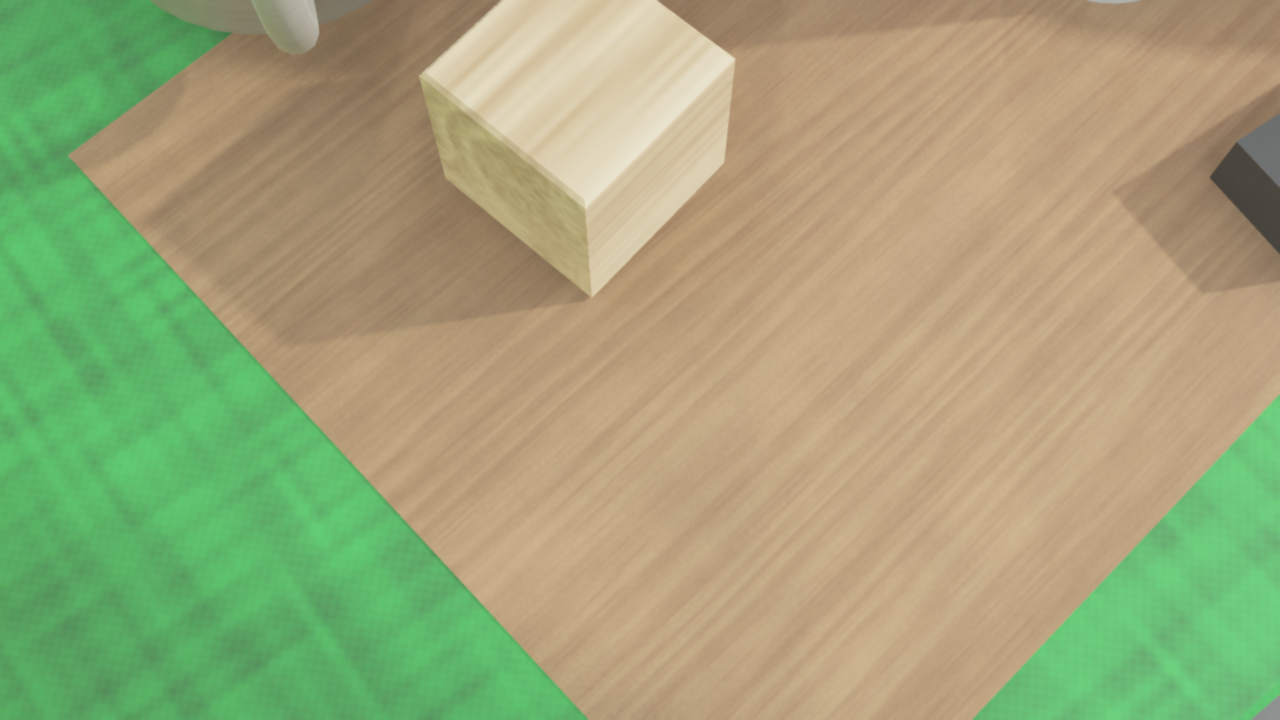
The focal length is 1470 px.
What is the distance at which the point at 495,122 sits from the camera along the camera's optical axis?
29.3 cm

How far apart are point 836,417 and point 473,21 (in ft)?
0.430

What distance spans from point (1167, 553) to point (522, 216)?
15.5 cm

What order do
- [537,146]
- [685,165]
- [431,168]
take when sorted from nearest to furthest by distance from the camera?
[537,146], [685,165], [431,168]

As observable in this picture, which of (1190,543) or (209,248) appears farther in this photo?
(209,248)

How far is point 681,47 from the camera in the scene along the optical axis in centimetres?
30.0

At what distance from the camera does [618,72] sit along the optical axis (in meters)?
0.297

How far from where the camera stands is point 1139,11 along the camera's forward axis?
357 millimetres

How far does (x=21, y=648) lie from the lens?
301 mm

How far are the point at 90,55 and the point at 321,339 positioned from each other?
3.79 inches

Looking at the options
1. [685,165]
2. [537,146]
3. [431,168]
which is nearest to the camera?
[537,146]

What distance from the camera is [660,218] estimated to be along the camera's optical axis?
1.082ft

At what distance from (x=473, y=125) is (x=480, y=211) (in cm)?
4.2

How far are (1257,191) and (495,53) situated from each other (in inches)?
6.76

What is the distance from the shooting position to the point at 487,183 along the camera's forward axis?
320mm

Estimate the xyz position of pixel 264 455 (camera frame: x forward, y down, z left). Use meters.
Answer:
(0.316, 0.021, 0.081)

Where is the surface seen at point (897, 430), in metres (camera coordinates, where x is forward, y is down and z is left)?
(0.318, 0.015, -0.056)

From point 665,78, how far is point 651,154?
0.051ft

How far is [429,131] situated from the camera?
0.345 metres

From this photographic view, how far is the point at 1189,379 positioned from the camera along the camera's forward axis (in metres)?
0.322

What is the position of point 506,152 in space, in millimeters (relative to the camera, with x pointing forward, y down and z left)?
(296, -42, 27)

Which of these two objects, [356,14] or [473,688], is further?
[356,14]

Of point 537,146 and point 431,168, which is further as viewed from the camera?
point 431,168
